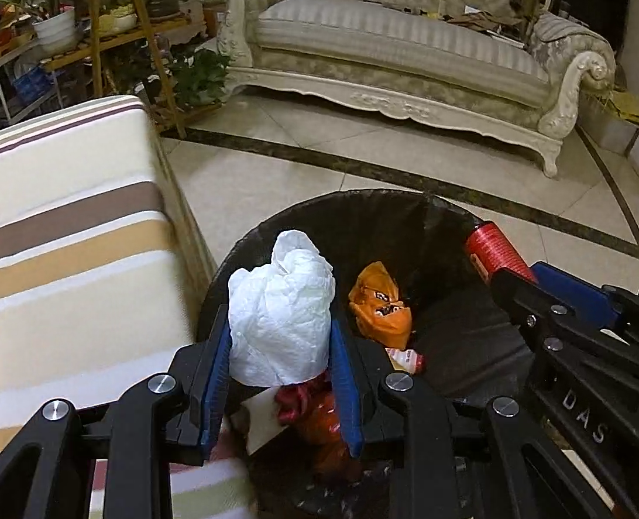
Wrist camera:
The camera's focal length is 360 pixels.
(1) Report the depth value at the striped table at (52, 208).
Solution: Somewhere near 182 millimeters.
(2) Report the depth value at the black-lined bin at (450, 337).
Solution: Somewhere near 311 millimeters.
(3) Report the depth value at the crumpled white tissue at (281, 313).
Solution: Somewhere near 100 millimeters.
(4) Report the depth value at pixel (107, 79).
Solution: Somewhere near 974 millimeters.
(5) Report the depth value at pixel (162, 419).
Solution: Somewhere near 67 millimeters.
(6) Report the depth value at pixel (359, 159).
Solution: Somewhere near 1319 millimeters.
